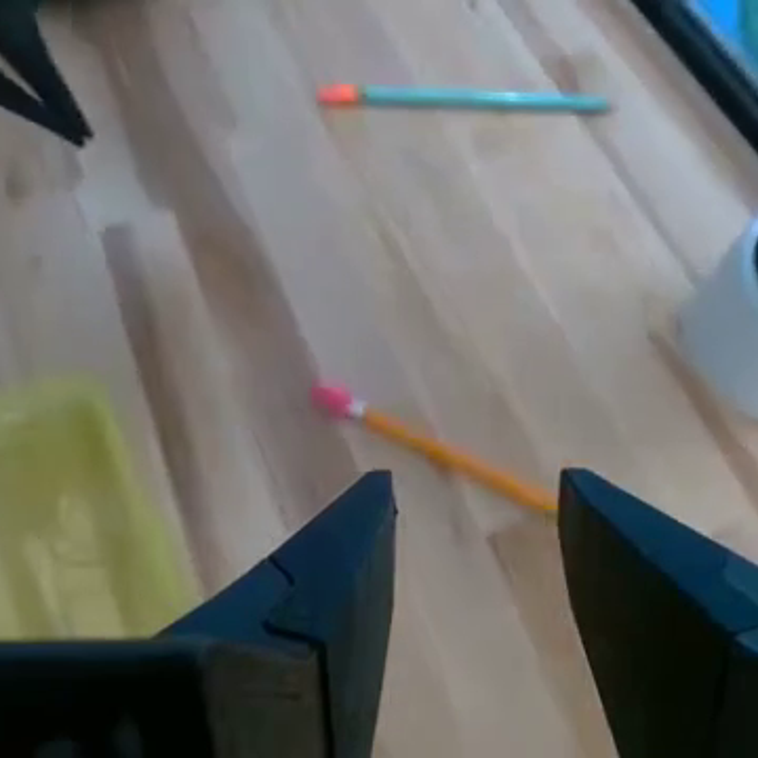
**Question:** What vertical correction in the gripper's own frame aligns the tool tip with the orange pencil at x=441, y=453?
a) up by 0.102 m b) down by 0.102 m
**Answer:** b

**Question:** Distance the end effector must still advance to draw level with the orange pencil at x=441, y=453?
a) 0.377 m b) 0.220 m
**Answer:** b

